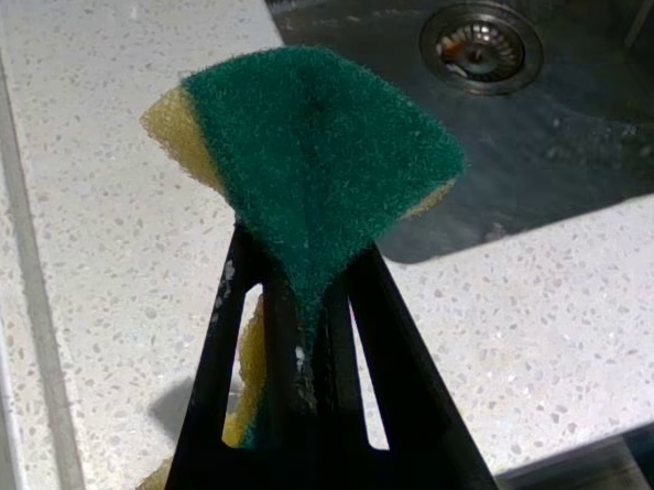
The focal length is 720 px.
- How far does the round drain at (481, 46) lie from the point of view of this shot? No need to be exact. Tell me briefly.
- The round drain at (481, 46) has a depth from the camera of 69cm.
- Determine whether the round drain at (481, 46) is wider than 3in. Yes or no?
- yes
